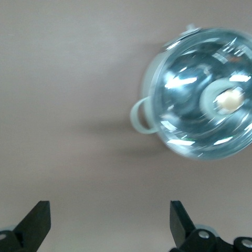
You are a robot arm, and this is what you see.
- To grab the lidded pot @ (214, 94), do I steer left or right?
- Right.
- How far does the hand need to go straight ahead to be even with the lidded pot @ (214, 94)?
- ~6.8 inches.
